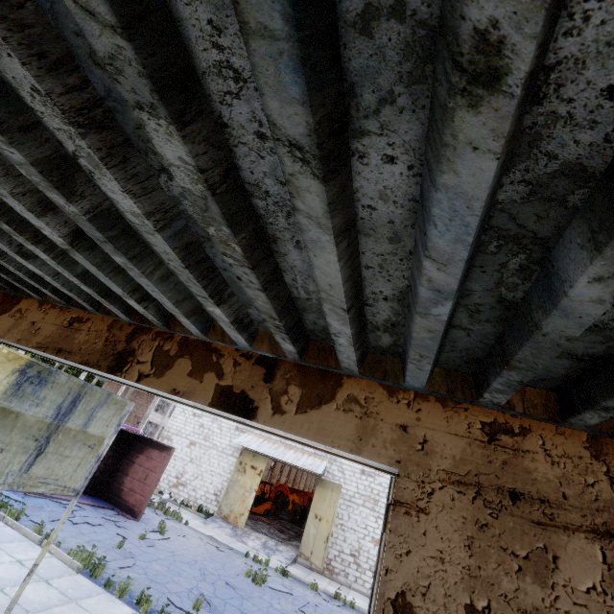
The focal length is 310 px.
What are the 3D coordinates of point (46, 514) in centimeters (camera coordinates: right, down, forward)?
(-900, 718, 1061)

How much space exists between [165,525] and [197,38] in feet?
56.0

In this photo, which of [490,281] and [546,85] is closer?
[546,85]

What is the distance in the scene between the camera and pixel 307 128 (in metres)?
0.94

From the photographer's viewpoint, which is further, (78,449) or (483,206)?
(78,449)

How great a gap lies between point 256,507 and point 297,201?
93.2 ft

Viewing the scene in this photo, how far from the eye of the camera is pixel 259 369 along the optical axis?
9.53 ft

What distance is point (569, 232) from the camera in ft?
3.65

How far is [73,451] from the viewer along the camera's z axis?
545 centimetres

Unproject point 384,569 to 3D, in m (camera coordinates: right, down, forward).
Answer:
(0.49, 1.67, 1.95)

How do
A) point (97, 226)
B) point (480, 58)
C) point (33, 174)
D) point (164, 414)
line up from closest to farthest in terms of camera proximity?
point (480, 58), point (33, 174), point (97, 226), point (164, 414)

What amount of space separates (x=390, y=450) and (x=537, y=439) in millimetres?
1014

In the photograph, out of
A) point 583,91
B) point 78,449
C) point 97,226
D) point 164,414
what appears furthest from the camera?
point 164,414

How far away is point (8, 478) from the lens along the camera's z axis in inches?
183

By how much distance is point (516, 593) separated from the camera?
70.1 inches

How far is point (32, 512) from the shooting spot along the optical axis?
10250 mm

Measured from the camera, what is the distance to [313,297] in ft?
6.92

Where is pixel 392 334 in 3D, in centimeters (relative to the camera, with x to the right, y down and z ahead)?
(61, 19, 218)

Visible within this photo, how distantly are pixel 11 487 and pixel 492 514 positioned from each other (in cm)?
648

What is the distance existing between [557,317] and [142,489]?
17.3 meters

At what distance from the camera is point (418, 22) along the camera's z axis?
789mm

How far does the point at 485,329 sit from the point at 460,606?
163 cm

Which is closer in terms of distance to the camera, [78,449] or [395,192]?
[395,192]
